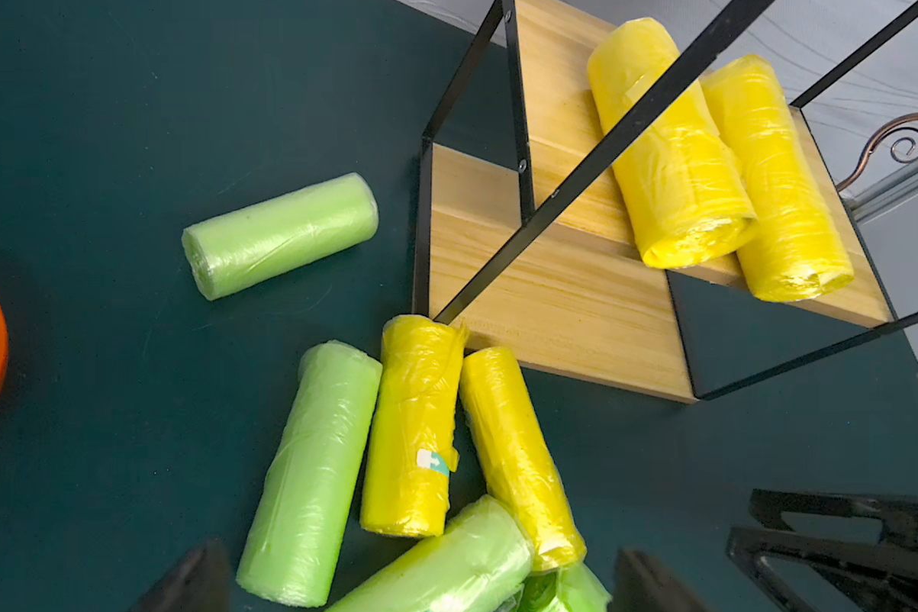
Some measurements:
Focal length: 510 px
<question>In the camera view, which way is the outermost yellow roll located at column 523, row 481 from the light green roll located at column 289, row 230: left or right?
1) left
2) right</question>
<answer>2)</answer>
<question>Judging by the image, which way, down or up, should the outermost yellow roll located at column 523, row 481 go to reach the light green roll located at column 289, row 230?
1) down
2) up</question>
<answer>2)</answer>
